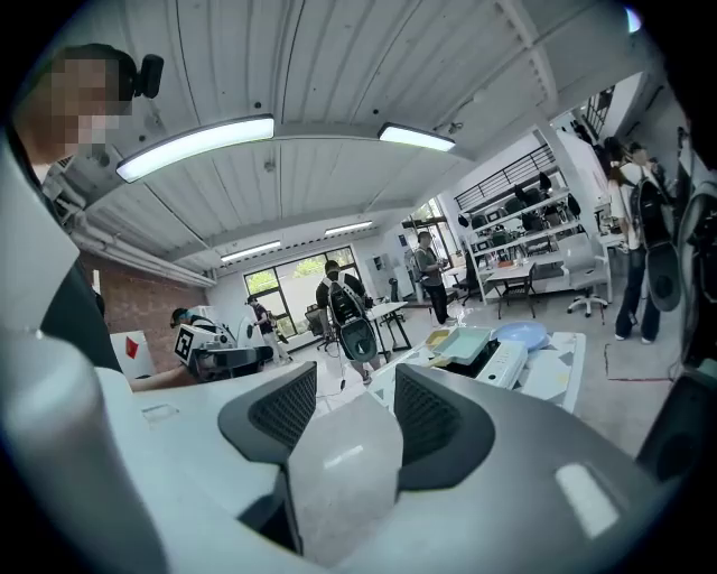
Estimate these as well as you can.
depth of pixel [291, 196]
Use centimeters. approx. 246.3 centimeters
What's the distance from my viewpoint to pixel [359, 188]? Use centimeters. approx. 294.9 centimeters
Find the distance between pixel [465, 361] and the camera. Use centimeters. approx. 45.8 centimeters
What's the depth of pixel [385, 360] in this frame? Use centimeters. approx. 240.7 centimeters
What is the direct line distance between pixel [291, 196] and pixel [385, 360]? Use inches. approx. 116.0 inches
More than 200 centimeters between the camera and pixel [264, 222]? yes
